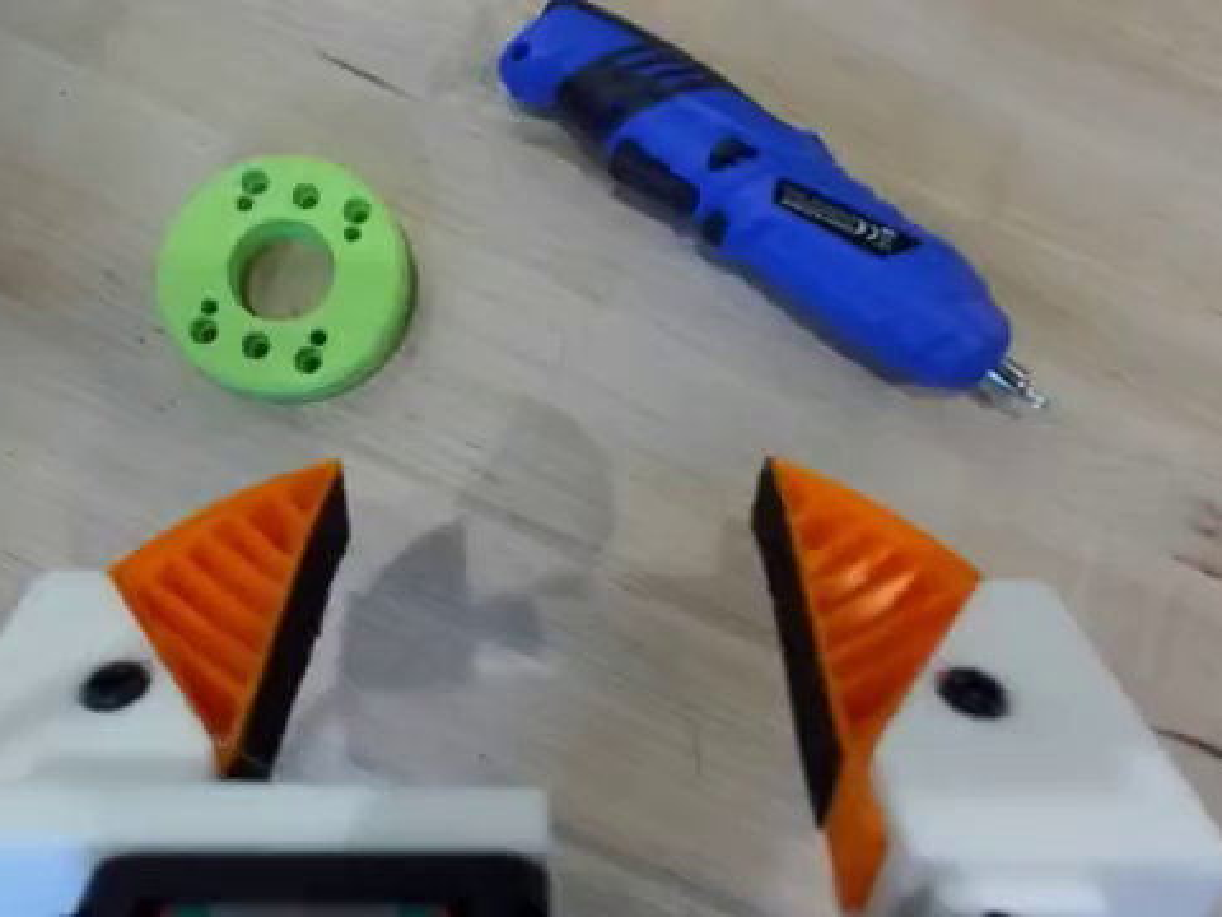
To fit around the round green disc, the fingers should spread 0.09 metres.
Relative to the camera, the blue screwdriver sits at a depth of 0.32 metres.
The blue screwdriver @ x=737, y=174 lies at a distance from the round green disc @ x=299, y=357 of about 0.17 metres.
